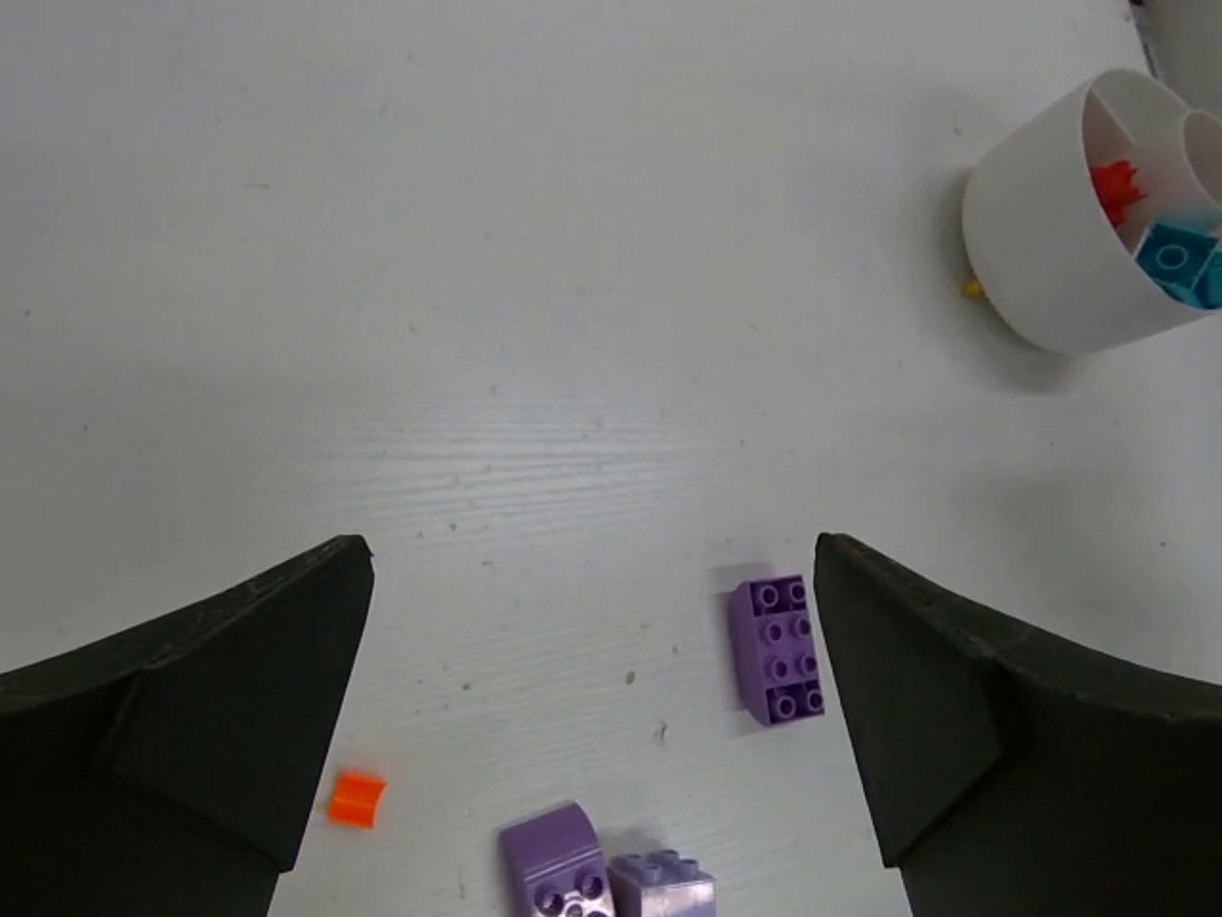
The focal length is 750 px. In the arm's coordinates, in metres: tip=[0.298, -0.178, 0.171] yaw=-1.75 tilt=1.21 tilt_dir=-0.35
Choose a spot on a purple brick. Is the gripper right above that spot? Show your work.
Purple brick: pixel (659, 883)
Spot straight below the gripper: (433, 619)
Error right in the picture ≈ 0.082 m
Error up in the picture ≈ -0.096 m
Picture right, in the arm's axes = (cos(yaw), sin(yaw)) = (cos(-1.75), sin(-1.75)) = (-0.178, -0.984)
Picture up, in the arm's axes = (-sin(yaw), cos(yaw)) = (0.984, -0.178)
Move = error right × picture right + error up × picture up = 0.082 × (-0.178, -0.984) + (-0.096) × (0.984, -0.178) = (-0.109, -0.064) m
Goal = tip + move = (0.298, -0.178) + (-0.109, -0.064) = (0.189, -0.242) m
Length of the move = √((-0.109)² + (-0.064)²) = 0.126 m
Lined up (within 0.02 m)? 0.126 ≥ 0.02, so no
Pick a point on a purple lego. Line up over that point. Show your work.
Purple lego: pixel (770, 619)
Spot straight below the gripper: (433, 619)
Error right in the picture ≈ 0.144 m
Error up in the picture ≈ 0.003 m
Picture right, in the arm's axes = (cos(yaw), sin(yaw)) = (cos(-1.75), sin(-1.75)) = (-0.178, -0.984)
Picture up, in the arm's axes = (-sin(yaw), cos(yaw)) = (0.984, -0.178)
Move = error right × picture right + error up × picture up = 0.144 × (-0.178, -0.984) + 0.003 × (0.984, -0.178) = (-0.023, -0.142) m
Goal = tip + move = (0.298, -0.178) + (-0.023, -0.142) = (0.275, -0.320) m
Length of the move = √((-0.023)² + (-0.142)²) = 0.144 m
Already lined up (within 0.02 m)? 0.144 ≥ 0.02, so no
